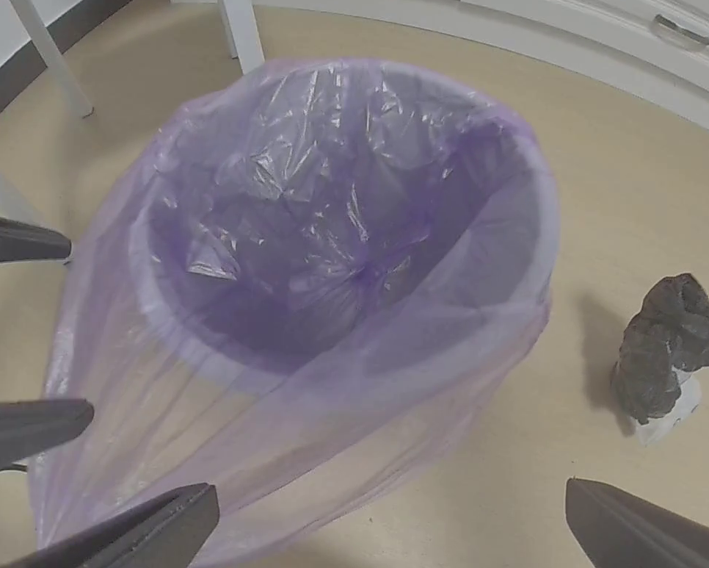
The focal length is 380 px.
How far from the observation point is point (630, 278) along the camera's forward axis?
1.370 ft

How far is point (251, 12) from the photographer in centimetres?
32.1

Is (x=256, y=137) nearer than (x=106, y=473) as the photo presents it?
Yes

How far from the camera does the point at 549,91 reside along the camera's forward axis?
598 millimetres

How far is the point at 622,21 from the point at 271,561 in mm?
919

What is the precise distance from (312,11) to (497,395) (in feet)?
2.878

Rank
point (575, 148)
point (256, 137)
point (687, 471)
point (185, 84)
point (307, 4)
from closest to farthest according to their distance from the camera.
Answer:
point (256, 137), point (687, 471), point (575, 148), point (185, 84), point (307, 4)

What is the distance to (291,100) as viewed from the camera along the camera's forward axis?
0.248 m

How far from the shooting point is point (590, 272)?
16.74 inches

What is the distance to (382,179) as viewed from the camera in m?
0.264

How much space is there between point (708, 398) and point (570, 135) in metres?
0.441

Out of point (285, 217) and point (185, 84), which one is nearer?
point (285, 217)

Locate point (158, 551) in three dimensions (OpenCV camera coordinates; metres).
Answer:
(-0.040, 0.053, 0.062)

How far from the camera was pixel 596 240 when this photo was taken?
44.7cm

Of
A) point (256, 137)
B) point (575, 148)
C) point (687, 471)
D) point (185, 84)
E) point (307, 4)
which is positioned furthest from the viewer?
point (307, 4)

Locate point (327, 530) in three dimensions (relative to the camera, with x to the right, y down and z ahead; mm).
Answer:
(-28, 230, 317)

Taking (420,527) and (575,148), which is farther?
(575,148)

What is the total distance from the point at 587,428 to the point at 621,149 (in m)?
0.464

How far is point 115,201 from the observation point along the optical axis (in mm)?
197

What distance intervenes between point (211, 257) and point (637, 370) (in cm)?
36.8

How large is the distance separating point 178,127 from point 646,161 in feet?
2.193

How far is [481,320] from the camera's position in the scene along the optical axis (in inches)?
6.10

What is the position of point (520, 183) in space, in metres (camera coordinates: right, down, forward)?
(0.087, -0.054, 0.186)
